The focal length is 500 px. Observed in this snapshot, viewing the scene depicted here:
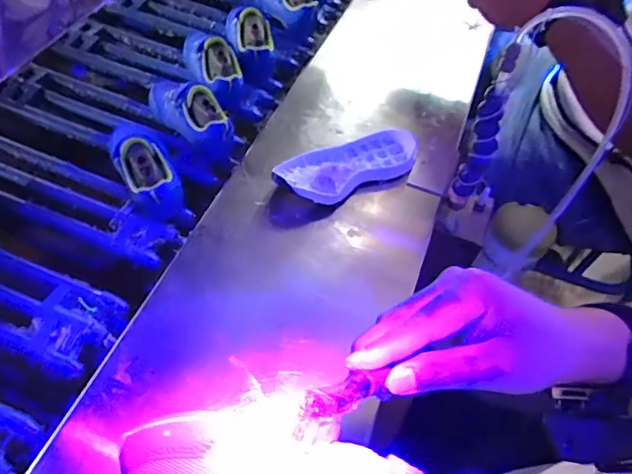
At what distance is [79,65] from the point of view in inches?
29.11

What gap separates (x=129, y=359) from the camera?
0.443 metres

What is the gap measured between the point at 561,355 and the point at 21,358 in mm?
456

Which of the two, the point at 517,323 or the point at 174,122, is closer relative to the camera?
the point at 517,323

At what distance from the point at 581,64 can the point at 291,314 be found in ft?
1.566

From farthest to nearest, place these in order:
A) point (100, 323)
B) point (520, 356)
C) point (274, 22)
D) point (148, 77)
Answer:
1. point (274, 22)
2. point (148, 77)
3. point (100, 323)
4. point (520, 356)

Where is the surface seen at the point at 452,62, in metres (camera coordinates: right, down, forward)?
(0.315, -0.405, 1.186)

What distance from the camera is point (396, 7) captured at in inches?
40.32

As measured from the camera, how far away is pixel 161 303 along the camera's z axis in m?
0.478

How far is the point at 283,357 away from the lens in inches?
19.67

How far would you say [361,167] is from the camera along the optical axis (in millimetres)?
600

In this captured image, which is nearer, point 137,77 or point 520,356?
point 520,356

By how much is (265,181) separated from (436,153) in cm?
22.4

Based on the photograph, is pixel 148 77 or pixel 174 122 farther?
pixel 148 77

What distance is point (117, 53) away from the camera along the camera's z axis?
75.1cm

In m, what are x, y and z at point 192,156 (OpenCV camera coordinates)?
(-0.167, -0.108, 0.656)

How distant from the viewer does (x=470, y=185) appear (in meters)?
0.578

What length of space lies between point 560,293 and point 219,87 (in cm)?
114.6

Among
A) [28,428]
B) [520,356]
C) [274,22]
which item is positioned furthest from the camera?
[274,22]

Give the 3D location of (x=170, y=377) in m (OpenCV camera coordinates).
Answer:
(-0.135, 0.130, 0.451)

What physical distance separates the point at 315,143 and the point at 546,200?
0.420m

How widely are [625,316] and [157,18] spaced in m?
0.791

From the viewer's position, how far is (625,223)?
79.3 cm
